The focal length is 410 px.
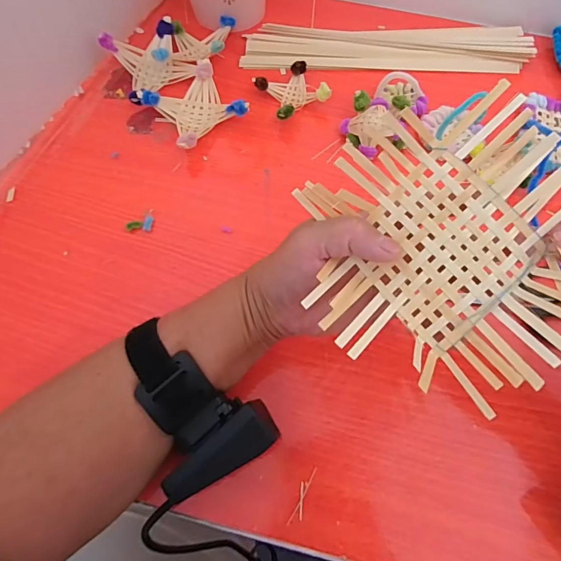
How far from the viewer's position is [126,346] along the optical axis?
27.5cm

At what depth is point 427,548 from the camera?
0.29 meters

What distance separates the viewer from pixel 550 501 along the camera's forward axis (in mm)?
294

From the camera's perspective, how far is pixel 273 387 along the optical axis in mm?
330

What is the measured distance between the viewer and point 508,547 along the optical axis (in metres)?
0.29

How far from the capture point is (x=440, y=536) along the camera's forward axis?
294 millimetres

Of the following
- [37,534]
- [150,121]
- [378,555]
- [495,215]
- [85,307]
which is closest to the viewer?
[495,215]

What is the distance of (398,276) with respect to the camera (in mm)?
235

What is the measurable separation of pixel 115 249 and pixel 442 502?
1.054 feet

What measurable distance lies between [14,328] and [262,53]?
37.3 cm

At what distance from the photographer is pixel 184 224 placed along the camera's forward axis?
15.06 inches

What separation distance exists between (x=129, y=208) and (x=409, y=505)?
33.0 centimetres

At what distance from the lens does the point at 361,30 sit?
479mm

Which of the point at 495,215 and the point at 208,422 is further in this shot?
the point at 208,422

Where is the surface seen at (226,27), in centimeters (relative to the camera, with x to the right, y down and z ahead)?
(-6.6, -31.1, 45.3)

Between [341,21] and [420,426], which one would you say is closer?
[420,426]

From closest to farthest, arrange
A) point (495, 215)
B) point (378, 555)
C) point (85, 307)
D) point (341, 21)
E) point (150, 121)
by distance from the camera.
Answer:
point (495, 215)
point (378, 555)
point (85, 307)
point (150, 121)
point (341, 21)

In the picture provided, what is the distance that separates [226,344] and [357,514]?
146 mm

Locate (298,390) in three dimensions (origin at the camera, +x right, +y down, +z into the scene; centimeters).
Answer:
(1.6, 7.8, 32.9)

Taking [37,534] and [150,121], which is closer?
[37,534]

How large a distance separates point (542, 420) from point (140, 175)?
404 mm

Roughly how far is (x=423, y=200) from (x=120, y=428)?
0.704ft

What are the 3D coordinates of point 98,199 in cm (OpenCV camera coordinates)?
(-17.1, -8.2, 39.7)
